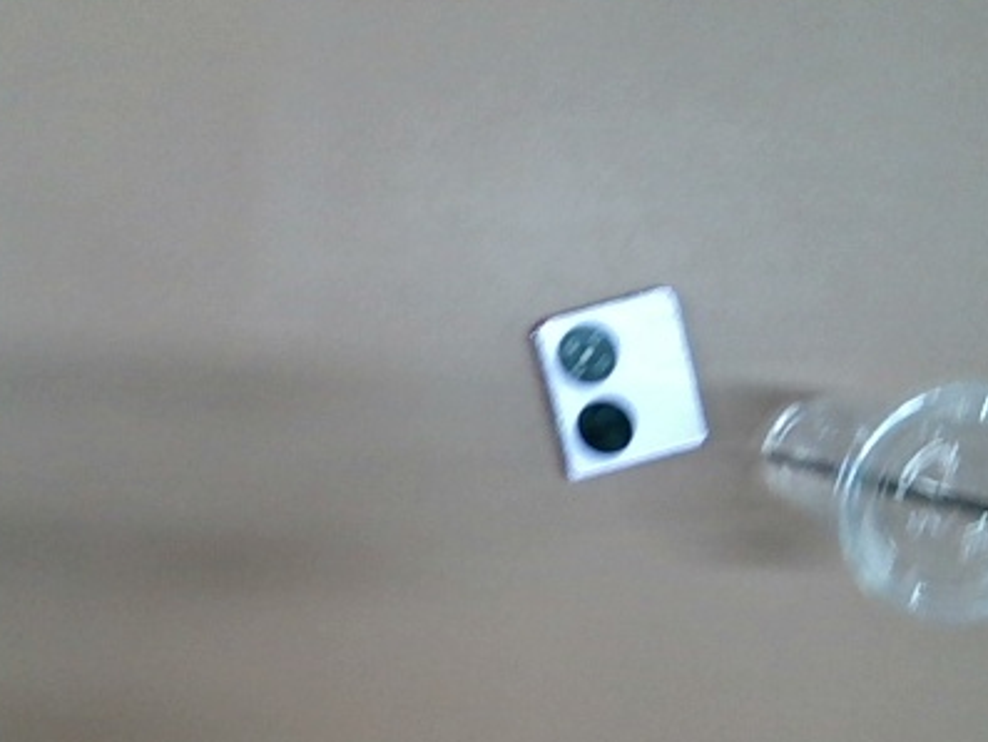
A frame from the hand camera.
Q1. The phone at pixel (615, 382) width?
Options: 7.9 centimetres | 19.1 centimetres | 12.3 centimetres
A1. 7.9 centimetres

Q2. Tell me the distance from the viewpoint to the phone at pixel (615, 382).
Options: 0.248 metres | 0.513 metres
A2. 0.513 metres

